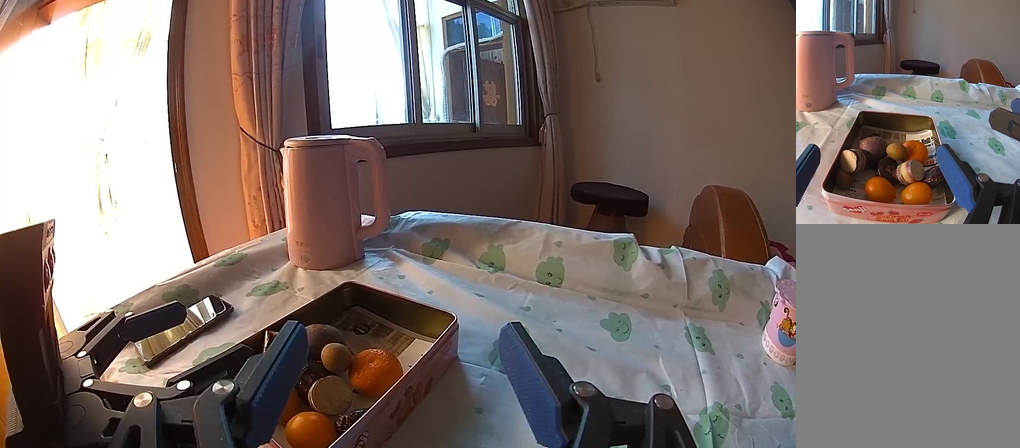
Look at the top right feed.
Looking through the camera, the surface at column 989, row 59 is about 227.9 centimetres away.
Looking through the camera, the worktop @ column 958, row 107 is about 48.0 centimetres away.
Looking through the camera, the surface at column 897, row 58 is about 261.9 centimetres away.
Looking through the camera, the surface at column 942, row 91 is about 50.6 centimetres away.
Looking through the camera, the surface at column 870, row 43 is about 193.7 centimetres away.
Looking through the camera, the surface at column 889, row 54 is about 231.5 centimetres away.
